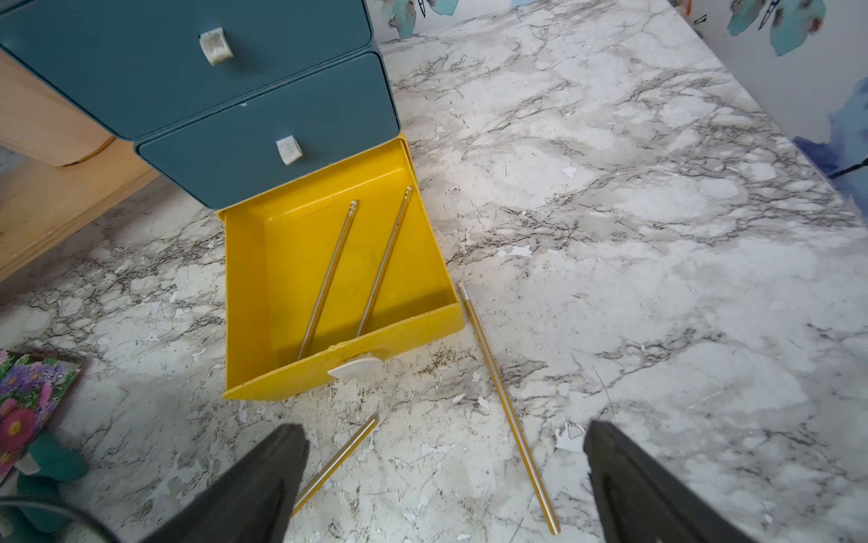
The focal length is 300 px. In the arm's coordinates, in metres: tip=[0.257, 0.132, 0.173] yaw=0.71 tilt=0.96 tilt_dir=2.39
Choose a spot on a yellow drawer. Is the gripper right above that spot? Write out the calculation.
Yellow drawer: pixel (282, 375)
Spot straight below the gripper: (470, 443)
Offset right in the image ≈ -0.132 m
Offset up in the image ≈ 0.040 m
Image right, in the arm's axes = (cos(yaw), sin(yaw)) = (cos(0.71), sin(0.71)) = (0.758, 0.652)
Image up, in the arm's axes = (-sin(yaw), cos(yaw)) = (-0.652, 0.758)
Move = offset right × image right + offset up × image up = -0.132 × (0.758, 0.652) + 0.040 × (-0.652, 0.758) = (-0.126, -0.056) m
Goal = tip + move = (0.257, 0.132) + (-0.126, -0.056) = (0.131, 0.076) m
Length of the move = √((-0.126)² + (-0.056)²) = 0.138 m
Lined up (within 0.02 m)? 0.138 ≥ 0.02, so no
